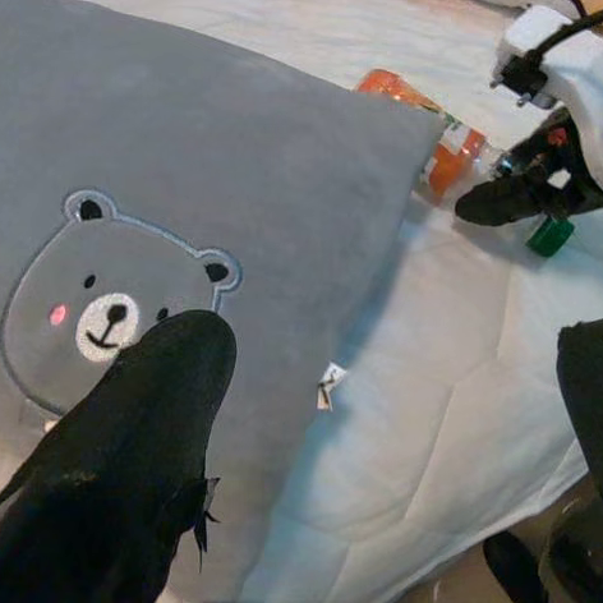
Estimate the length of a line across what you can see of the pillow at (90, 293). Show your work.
True span ≈ 21.0 cm
Opposite edges: (24, 449), (200, 35)
Apparent span = sqrt((200 - 24)^2 + (449 - 35)^2) = 450 px
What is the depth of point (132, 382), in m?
0.073
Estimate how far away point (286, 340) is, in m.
0.222
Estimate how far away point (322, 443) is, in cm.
29.7
